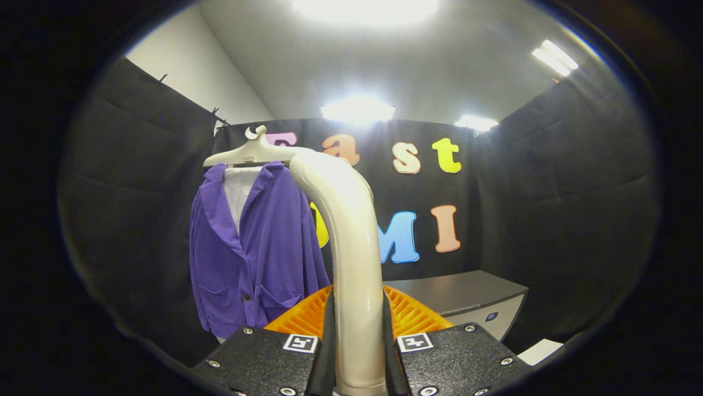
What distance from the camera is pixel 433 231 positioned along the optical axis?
1031mm

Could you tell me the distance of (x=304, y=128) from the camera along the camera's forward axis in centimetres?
117.7

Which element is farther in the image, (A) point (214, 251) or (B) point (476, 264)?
(B) point (476, 264)

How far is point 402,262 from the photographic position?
0.99 metres

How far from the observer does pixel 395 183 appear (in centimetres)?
110.1

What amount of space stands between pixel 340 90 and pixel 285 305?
124.00 inches

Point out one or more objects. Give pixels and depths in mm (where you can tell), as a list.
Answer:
- purple jacket [260, 246]: 414 mm
- garment steamer [351, 246]: 120 mm
- pale hanger [254, 152]
- white inner shirt [239, 191]: 476 mm
- white sheet [540, 351]

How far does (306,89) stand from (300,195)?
9.773ft

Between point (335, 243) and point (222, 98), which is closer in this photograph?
point (335, 243)

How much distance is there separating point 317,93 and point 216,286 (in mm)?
3194

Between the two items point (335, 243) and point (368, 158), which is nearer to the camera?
point (335, 243)

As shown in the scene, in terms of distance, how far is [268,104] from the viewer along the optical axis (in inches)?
116.19

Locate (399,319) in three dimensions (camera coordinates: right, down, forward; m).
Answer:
(0.026, 0.076, 0.087)

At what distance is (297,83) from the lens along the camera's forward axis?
250.3cm

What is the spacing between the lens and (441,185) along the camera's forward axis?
1.09m

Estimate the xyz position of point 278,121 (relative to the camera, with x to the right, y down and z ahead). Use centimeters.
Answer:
(-48.3, -57.5, 116.9)

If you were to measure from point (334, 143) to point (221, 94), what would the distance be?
1.97 metres

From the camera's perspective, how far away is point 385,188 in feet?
3.59
